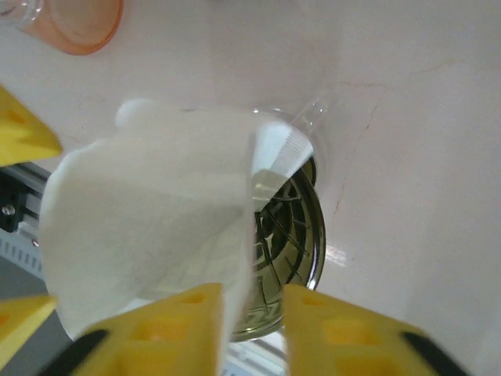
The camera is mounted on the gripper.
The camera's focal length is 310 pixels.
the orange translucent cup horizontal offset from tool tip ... left 17.5 cm
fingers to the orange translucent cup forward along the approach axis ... 27.1 cm
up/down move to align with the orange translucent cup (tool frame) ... up 8.5 cm
